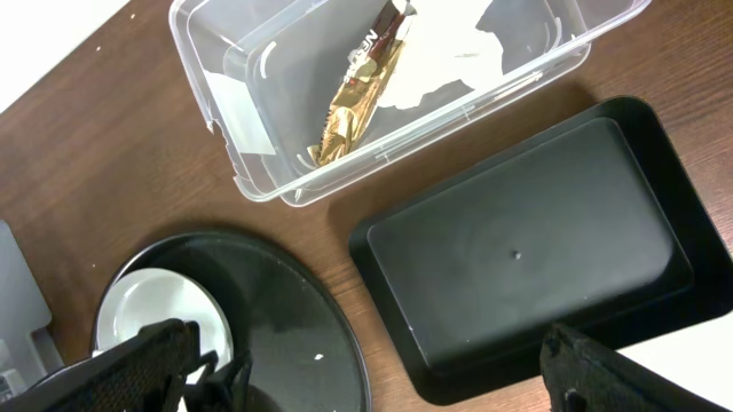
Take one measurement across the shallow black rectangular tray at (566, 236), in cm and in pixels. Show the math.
Physical span ≈ 27.6 cm
Edges: (392, 338), (695, 193)
Span in pixels = sqrt((695 - 392)^2 + (338 - 193)^2) = 336 px
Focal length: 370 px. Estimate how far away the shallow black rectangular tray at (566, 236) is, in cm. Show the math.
Depth = focal length * physical span / span in pixels = 370 * 27.6 / 336 = 30.4 cm
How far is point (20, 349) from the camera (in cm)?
45.4
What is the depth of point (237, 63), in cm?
38.8
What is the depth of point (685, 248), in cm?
31.0
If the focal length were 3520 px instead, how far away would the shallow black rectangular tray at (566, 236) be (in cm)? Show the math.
Depth = focal length * physical span / span in pixels = 3520 * 27.6 / 336 = 289.1 cm
